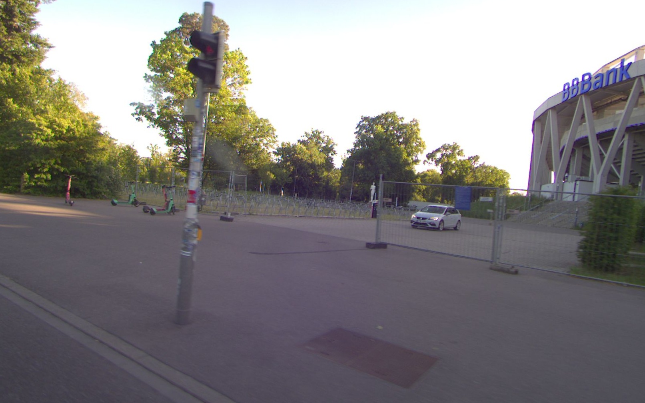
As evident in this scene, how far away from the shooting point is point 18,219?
38.2 feet

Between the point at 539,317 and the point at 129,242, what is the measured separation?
8715mm

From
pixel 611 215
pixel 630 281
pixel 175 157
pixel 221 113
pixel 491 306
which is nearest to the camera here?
pixel 491 306

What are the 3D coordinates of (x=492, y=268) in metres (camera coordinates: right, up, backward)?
(4.25, -1.61, -9.93)

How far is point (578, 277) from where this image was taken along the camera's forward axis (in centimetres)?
903

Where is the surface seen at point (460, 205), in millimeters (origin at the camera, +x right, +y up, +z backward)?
(3621, -108, -10446)

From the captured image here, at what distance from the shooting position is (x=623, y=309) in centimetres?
702

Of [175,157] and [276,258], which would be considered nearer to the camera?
[276,258]

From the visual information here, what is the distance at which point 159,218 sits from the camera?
51.3ft

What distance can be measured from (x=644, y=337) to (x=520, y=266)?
18.6ft

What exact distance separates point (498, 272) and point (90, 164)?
66.3 ft

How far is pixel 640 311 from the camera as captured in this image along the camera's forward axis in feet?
23.0

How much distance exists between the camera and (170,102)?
46.5 meters

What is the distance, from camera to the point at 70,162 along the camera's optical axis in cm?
1980

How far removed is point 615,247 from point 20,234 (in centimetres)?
1523

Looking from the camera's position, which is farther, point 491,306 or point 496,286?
point 496,286

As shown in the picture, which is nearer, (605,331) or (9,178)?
(605,331)

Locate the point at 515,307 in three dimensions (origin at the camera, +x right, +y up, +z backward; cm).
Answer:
(318, -168, -655)

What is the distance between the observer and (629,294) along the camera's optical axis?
8.43 m

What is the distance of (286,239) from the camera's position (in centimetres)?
1246

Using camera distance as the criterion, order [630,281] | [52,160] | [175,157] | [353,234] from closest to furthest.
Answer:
1. [630,281]
2. [353,234]
3. [52,160]
4. [175,157]

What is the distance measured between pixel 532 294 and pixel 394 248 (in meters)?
5.36

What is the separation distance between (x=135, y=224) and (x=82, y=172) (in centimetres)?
963
